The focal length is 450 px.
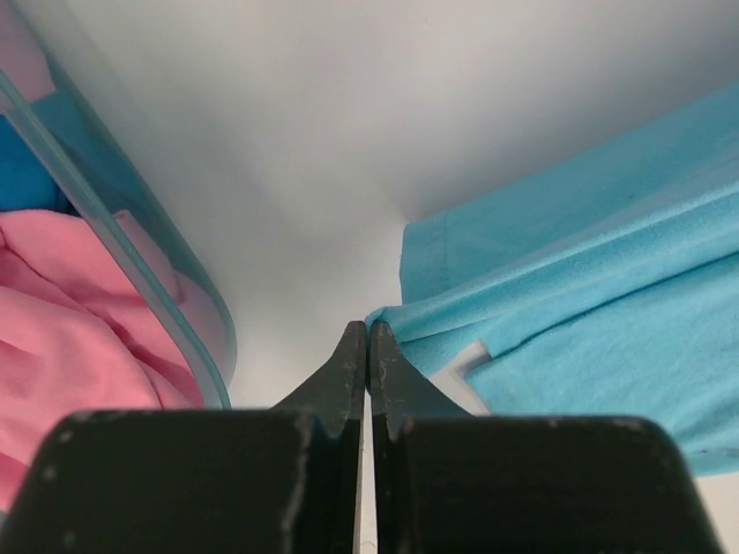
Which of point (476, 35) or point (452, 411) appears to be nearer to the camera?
point (452, 411)

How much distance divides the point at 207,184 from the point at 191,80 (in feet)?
0.156

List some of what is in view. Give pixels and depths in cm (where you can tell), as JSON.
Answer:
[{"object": "turquoise t-shirt", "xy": [577, 289]}, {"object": "pink t-shirt", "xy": [69, 346], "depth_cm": 19.1}]

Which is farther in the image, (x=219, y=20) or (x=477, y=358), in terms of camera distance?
(x=477, y=358)

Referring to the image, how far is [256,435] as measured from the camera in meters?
0.032

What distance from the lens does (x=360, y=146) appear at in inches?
8.10

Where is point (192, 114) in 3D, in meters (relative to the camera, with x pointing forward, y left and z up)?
(0.212, 0.085, 0.072)

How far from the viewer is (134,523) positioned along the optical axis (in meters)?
0.029

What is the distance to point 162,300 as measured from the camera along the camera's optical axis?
16.3 centimetres

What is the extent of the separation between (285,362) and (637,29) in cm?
22.6

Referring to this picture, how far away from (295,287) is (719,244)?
19.9cm

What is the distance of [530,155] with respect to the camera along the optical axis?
0.196m

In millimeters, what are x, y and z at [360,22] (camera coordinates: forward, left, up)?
(188, 5, 103)

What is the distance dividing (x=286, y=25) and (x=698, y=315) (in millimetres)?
227

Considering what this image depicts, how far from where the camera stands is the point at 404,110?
0.649 ft

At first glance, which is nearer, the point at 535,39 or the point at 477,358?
the point at 535,39

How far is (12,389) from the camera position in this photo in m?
0.188

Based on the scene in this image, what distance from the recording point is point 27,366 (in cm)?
18.9
